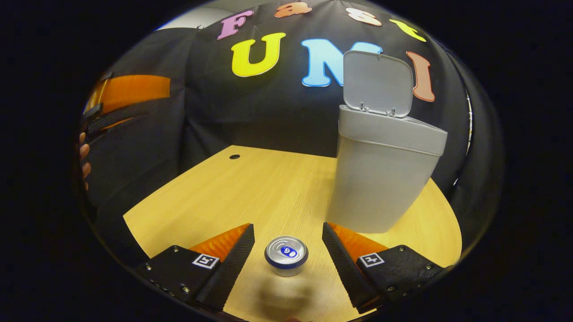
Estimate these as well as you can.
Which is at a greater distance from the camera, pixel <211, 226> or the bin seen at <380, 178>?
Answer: Pixel <211, 226> is more distant.
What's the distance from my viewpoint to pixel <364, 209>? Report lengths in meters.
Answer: Depth: 0.25 m.
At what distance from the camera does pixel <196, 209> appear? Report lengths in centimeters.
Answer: Close to 34 cm.
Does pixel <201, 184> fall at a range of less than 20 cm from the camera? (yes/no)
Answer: no
